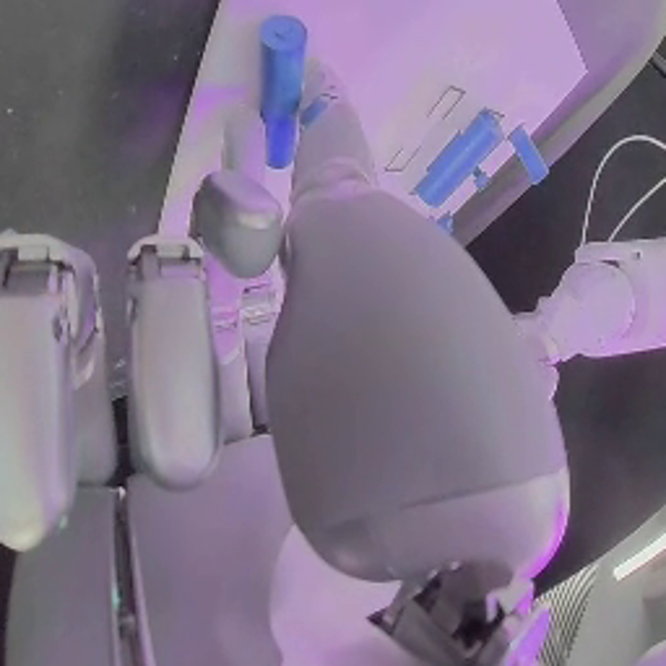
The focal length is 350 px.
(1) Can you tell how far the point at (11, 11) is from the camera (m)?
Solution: approx. 0.045 m
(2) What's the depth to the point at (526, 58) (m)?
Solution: approx. 0.187 m
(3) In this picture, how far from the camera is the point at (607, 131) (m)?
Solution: approx. 0.556 m
